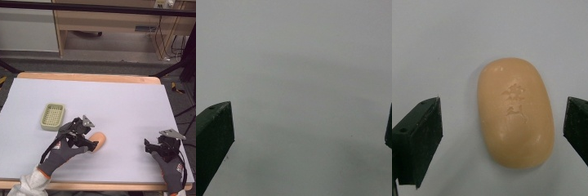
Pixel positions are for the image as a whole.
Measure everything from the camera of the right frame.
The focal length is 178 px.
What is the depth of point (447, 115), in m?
0.15
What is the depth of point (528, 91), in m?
0.14
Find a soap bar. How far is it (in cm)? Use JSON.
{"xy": [515, 110], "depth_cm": 13.1}
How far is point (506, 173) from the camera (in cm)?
13.9
